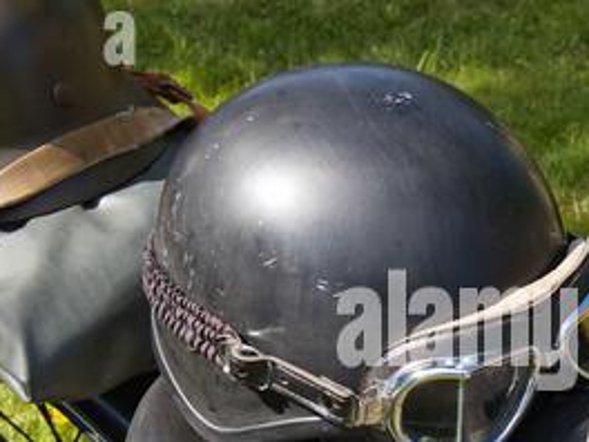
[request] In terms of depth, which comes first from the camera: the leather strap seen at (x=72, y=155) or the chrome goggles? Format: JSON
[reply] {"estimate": "chrome goggles"}
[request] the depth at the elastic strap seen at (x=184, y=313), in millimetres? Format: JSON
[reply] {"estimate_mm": 1182}
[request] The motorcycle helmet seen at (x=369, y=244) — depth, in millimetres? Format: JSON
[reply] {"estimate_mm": 1141}
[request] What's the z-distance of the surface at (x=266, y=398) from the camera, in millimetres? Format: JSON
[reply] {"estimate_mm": 1171}
